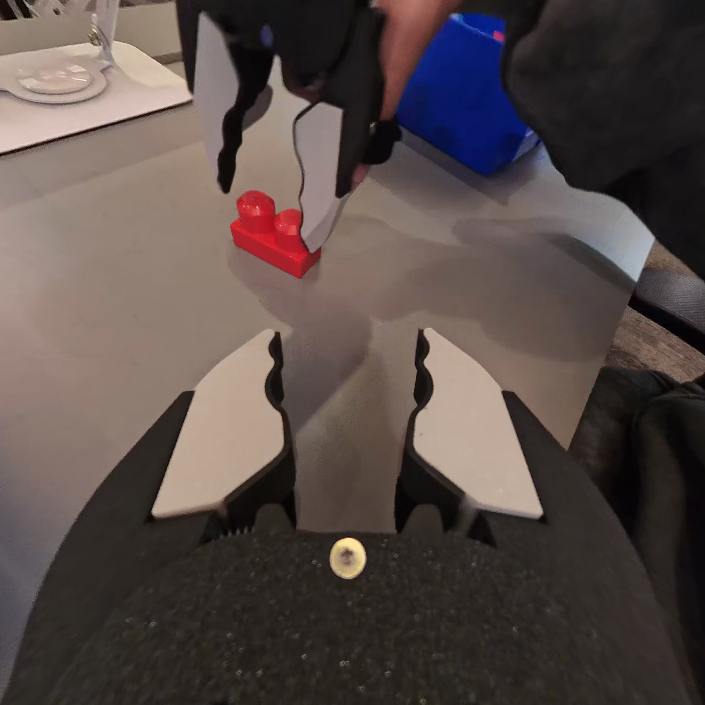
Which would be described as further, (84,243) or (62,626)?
(84,243)

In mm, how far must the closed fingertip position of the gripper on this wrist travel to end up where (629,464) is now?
293

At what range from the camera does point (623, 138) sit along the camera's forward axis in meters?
0.179

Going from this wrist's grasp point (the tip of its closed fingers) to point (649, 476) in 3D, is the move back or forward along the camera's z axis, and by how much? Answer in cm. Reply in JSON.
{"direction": "forward", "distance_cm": 8.6}

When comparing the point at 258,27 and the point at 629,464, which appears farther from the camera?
the point at 629,464

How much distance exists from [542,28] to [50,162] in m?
0.374

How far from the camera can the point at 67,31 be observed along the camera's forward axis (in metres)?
0.370

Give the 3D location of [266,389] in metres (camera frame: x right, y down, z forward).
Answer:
(-0.026, 0.011, 0.090)

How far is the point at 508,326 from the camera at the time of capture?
23.6cm

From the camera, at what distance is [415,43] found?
0.140 metres

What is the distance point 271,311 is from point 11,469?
0.512 feet

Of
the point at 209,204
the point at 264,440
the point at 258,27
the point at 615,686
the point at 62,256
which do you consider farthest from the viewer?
the point at 209,204

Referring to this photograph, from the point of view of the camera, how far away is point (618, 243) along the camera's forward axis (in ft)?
1.016

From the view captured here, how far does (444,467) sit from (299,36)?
0.171 meters

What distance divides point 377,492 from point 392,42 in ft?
0.733

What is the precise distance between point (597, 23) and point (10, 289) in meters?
0.367

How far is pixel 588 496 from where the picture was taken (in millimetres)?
62

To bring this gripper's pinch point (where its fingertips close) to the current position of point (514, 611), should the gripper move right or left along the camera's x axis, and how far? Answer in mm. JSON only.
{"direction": "right", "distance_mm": 25}

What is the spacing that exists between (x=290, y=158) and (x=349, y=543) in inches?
13.87

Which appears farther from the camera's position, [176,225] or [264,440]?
[176,225]

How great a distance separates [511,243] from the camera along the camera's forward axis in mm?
287

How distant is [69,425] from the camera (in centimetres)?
16.0

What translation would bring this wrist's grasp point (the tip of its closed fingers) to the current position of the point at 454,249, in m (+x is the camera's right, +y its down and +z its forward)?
(0.095, -0.085, 0.128)

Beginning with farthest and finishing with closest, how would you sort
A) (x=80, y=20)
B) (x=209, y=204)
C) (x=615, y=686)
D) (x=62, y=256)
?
(x=80, y=20) > (x=209, y=204) > (x=62, y=256) > (x=615, y=686)

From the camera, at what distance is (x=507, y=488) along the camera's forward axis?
0.063 meters

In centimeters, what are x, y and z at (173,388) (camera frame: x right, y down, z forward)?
(-10.7, 2.1, 17.7)

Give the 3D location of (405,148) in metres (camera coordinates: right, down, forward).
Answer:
(0.062, -0.240, 0.347)
